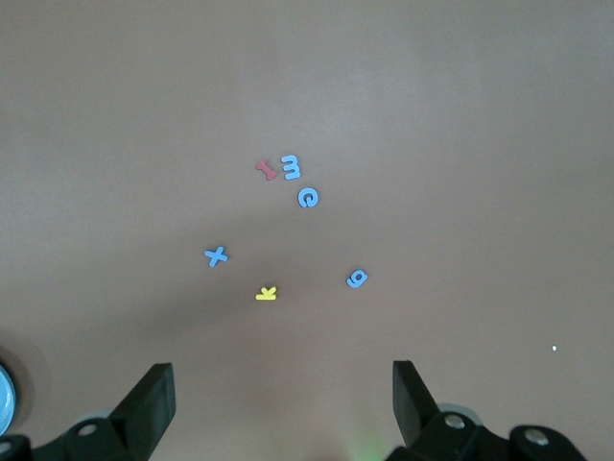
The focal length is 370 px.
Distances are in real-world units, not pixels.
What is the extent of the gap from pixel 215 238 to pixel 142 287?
0.502ft

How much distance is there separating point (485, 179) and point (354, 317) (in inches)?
12.63

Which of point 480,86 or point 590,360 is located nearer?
point 480,86

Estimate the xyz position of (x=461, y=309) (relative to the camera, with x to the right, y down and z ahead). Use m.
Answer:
(0.270, 0.138, 0.655)

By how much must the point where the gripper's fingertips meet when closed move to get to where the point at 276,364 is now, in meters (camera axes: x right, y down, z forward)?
(-0.048, 0.178, 0.501)

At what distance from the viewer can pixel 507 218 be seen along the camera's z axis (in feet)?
2.050

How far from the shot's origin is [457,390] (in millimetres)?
687

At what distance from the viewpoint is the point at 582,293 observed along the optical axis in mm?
658

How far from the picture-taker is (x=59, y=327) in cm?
63.7

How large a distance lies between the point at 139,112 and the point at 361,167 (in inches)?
14.03

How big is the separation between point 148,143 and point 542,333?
29.80 inches

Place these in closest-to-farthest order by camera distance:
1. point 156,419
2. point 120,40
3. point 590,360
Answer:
point 156,419 → point 120,40 → point 590,360

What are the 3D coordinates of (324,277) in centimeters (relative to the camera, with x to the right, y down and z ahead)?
(2.6, 7.7, 63.5)

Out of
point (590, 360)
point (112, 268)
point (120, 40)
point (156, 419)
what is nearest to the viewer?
point (156, 419)

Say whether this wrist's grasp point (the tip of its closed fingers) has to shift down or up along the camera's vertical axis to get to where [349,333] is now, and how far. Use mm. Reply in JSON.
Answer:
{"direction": "down", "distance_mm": 120}

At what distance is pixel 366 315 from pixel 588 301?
40.4 centimetres

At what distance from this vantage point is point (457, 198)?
2.017 feet

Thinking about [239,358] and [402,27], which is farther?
[239,358]

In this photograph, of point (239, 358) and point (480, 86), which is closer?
point (480, 86)

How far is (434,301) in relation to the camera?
0.652 m

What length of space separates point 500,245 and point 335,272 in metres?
0.287

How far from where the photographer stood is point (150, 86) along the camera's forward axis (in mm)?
563

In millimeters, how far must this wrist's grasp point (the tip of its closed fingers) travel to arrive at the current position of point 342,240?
468

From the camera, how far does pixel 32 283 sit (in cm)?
62.0

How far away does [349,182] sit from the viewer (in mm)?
605

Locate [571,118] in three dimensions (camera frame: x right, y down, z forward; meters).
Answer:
(0.424, -0.184, 0.596)

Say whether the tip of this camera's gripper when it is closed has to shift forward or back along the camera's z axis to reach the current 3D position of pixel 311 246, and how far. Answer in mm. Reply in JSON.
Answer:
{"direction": "forward", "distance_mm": 460}
